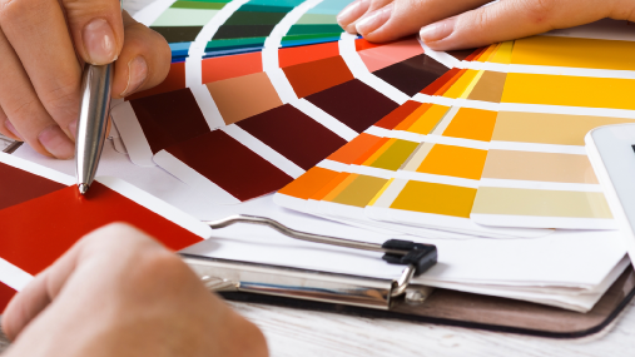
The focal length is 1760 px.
closer to camera (the clipboard at (x=400, y=288) vs the silver pen at (x=99, y=73))	The clipboard.
measured depth of the clipboard metal clip at (x=313, y=278)	611 millimeters.
